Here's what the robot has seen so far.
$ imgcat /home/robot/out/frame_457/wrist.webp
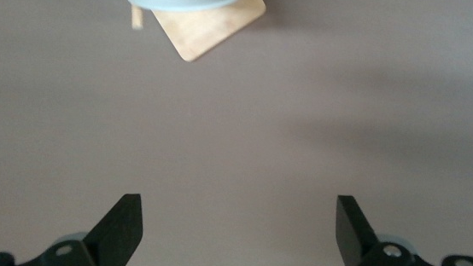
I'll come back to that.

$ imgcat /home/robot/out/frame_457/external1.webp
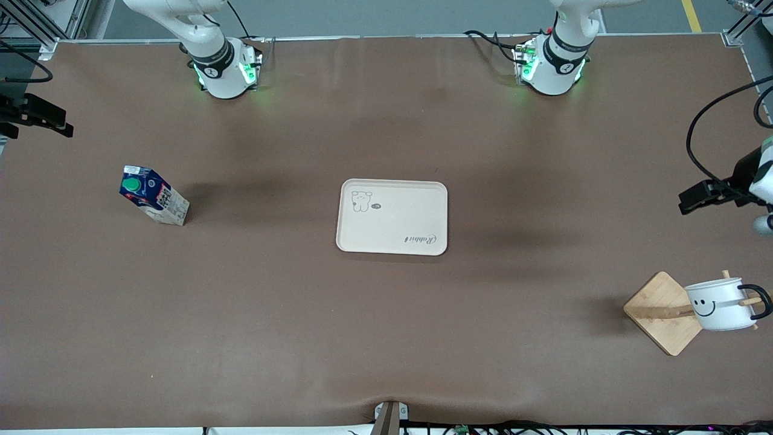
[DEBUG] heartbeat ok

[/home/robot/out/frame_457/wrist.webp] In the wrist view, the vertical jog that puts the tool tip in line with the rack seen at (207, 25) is 5.1 inches up.
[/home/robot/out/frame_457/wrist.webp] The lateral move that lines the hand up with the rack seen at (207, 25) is 2.9 inches left.
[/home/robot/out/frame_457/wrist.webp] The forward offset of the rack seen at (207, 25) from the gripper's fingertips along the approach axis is 15.0 inches.
